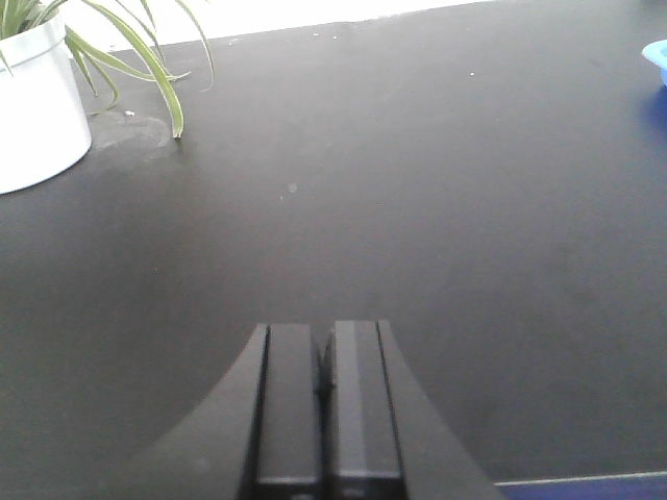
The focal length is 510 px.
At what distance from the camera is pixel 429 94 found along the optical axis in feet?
1.786

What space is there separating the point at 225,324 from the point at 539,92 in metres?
0.391

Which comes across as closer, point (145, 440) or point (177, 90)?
point (145, 440)

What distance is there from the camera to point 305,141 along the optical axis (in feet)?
1.629

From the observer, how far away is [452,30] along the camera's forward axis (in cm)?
71.1

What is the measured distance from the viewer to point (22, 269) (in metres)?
0.387

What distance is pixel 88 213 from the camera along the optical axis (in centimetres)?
44.1

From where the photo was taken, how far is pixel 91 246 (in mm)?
400

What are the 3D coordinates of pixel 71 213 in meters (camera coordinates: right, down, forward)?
(-0.219, -0.015, 0.444)

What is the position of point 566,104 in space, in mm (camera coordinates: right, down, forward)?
(225, -118, 484)

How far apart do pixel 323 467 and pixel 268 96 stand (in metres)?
0.564

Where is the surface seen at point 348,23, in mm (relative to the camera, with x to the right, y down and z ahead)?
(36, -326, 809)

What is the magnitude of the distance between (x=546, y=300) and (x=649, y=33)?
1.613ft

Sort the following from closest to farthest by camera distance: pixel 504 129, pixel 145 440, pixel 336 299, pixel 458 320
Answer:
1. pixel 145 440
2. pixel 458 320
3. pixel 336 299
4. pixel 504 129

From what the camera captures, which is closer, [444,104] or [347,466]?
[347,466]

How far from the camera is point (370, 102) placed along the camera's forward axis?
548mm

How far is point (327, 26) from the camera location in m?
0.813

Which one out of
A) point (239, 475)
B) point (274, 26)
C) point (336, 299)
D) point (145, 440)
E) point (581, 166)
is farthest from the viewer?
point (274, 26)

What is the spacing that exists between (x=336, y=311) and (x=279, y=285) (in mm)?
46

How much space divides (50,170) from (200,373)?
1.064 feet

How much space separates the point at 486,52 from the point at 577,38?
11.5 cm

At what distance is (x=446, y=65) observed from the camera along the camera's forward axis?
607mm

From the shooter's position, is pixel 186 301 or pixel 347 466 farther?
pixel 186 301
